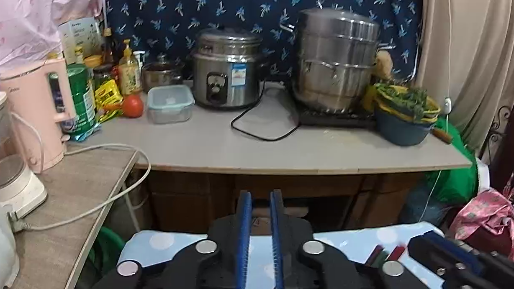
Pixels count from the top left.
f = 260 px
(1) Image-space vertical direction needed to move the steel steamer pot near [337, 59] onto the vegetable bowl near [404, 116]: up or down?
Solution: down
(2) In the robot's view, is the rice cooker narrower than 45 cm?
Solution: yep
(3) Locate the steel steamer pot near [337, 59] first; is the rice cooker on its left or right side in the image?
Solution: left
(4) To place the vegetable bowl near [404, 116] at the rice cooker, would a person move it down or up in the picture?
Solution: up
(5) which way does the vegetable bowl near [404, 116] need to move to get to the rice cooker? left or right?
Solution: left
